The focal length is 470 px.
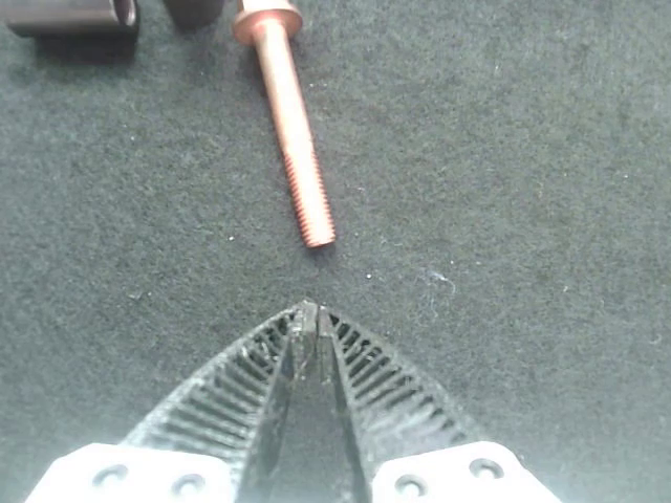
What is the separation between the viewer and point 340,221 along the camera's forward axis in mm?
138

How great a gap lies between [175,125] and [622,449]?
0.157 meters

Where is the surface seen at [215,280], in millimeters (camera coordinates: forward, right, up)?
(136, -38, -8)

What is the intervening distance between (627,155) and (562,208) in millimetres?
26

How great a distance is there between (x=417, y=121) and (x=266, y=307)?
71 millimetres

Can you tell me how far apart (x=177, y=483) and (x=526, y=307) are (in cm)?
10.3

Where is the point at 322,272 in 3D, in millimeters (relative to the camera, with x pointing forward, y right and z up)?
(136, -7, -6)

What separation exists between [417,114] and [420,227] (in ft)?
0.113

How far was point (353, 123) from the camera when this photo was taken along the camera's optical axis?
14.1cm

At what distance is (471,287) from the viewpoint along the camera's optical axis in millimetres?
136

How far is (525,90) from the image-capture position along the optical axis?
0.468 ft

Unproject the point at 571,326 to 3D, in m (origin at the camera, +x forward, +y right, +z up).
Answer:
(0.135, 0.064, -0.021)

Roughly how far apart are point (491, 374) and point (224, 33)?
128 millimetres

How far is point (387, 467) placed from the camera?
0.236 feet

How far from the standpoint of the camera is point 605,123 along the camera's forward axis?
14.2 cm

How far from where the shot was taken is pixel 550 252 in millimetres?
137

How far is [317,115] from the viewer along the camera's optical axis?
0.141 m

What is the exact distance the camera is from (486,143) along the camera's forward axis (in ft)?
0.462
